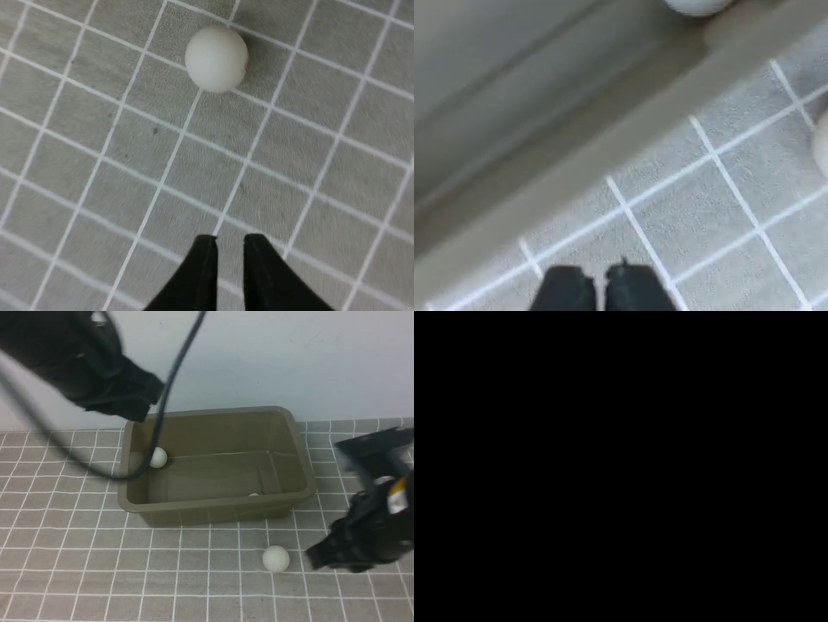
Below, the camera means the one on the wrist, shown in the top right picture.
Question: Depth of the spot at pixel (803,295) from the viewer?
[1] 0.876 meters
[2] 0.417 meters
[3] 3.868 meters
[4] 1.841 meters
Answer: 2

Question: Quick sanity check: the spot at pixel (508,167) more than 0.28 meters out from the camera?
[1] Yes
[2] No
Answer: 1

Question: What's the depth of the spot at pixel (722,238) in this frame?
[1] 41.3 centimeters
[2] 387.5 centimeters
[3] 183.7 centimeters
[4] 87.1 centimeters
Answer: 1

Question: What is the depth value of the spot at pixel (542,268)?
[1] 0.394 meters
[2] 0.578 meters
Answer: 1

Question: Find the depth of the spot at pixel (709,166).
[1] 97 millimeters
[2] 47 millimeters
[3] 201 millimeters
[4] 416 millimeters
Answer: 4

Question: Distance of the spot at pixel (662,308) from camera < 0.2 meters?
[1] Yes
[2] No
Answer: 1

